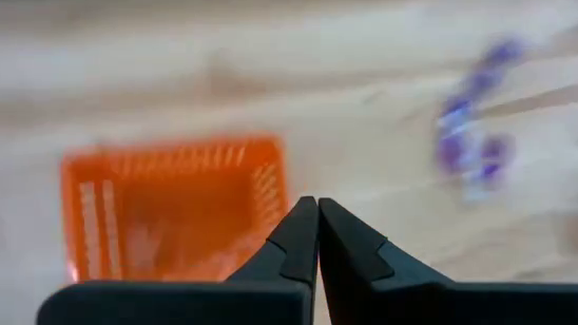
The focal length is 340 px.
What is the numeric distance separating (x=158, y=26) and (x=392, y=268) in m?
0.234

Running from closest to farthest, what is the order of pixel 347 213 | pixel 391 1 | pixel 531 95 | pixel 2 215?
1. pixel 347 213
2. pixel 2 215
3. pixel 391 1
4. pixel 531 95

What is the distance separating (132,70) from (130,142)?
50mm

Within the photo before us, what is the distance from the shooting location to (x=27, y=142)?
21.3 centimetres

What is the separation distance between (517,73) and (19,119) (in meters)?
0.391

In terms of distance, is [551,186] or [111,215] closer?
[111,215]

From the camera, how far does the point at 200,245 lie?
23.4 cm

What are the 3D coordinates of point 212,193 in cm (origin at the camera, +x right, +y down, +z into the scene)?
(-5.3, 2.1, 23.7)

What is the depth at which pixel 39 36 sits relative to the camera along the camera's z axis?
0.217 metres

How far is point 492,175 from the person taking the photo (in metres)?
0.292

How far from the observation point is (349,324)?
0.070 m

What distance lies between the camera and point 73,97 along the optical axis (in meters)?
0.220

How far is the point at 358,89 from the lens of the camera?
267 millimetres

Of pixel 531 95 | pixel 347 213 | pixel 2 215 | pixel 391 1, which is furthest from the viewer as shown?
pixel 531 95

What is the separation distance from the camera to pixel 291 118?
0.254m

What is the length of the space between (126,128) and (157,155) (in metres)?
0.027

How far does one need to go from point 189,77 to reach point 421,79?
185 millimetres

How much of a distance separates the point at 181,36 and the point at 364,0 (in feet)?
0.480

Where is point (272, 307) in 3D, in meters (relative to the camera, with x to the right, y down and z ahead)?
(-0.002, 0.015, 0.034)

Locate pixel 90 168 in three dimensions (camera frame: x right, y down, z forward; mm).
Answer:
(-128, 4, 219)

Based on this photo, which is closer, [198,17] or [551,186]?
[198,17]

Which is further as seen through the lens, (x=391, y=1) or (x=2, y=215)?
(x=391, y=1)

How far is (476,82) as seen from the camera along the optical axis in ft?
0.959
